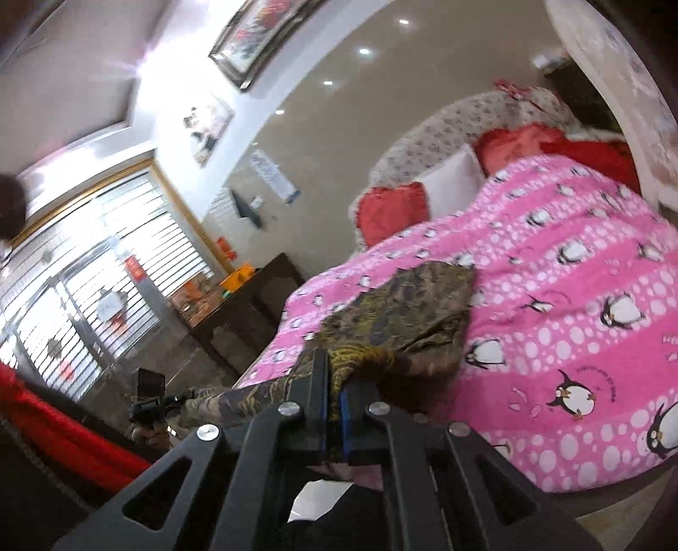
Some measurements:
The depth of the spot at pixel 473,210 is 61.8 centimetres.
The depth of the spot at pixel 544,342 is 22.1 centimetres.
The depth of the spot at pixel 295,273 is 236.0 centimetres.
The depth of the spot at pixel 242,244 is 250.4 centimetres.
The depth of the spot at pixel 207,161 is 202.7 centimetres.
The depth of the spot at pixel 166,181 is 238.6 centimetres.
